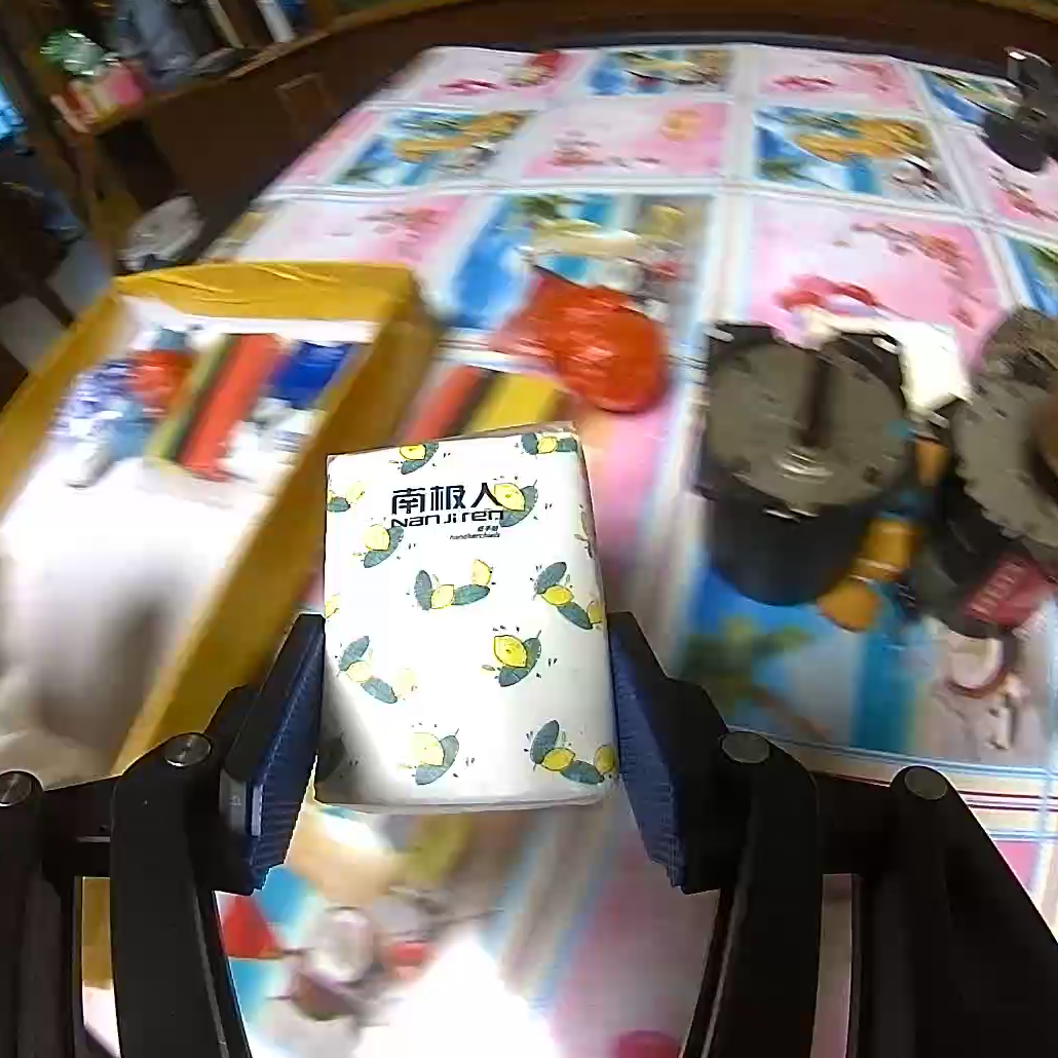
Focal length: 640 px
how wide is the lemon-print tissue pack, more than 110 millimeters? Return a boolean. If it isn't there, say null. False
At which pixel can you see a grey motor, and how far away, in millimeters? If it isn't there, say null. (794, 470), 137 millimeters
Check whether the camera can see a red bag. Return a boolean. True
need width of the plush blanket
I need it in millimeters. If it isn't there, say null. null
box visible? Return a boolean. True
